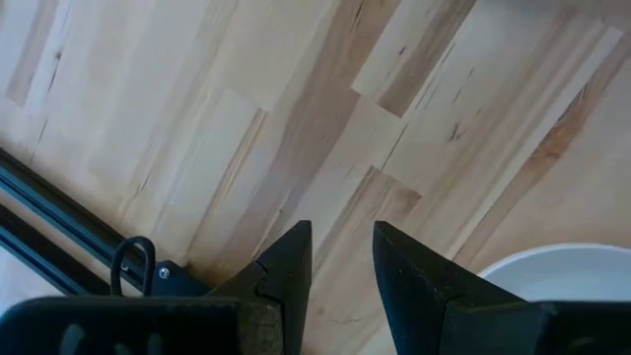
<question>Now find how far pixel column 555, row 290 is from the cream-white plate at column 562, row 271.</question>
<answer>1.5 cm</answer>
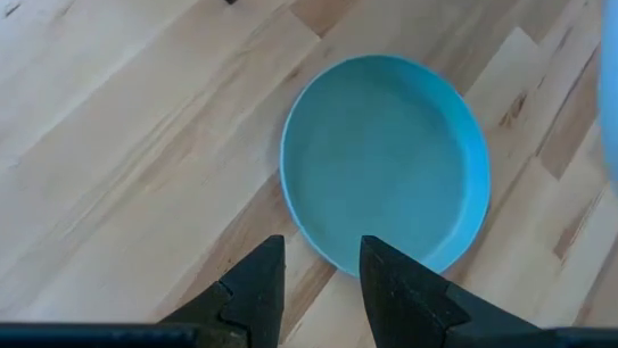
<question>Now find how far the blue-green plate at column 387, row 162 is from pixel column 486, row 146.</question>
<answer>11.1 cm</answer>
